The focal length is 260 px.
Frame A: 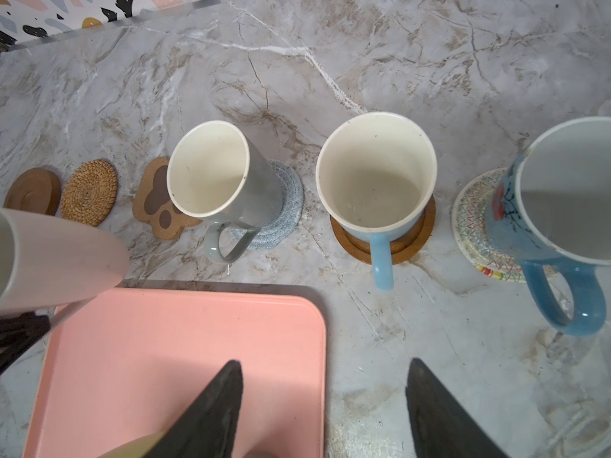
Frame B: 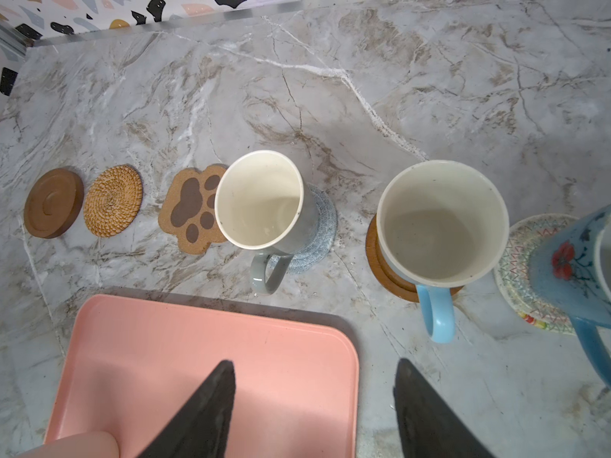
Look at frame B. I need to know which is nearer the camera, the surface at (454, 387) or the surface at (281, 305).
surface at (454, 387)
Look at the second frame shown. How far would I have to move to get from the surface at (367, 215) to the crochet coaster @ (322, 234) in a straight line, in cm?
6
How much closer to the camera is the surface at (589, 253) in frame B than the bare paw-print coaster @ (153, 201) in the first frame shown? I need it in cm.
22
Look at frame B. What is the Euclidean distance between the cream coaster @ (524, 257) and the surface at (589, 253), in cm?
10
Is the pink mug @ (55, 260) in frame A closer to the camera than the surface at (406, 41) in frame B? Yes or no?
yes
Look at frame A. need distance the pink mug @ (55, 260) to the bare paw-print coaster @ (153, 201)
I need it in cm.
15
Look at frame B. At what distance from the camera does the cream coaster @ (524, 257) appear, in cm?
24
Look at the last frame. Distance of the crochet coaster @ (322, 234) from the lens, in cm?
30
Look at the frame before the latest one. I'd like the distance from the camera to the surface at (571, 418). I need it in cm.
20
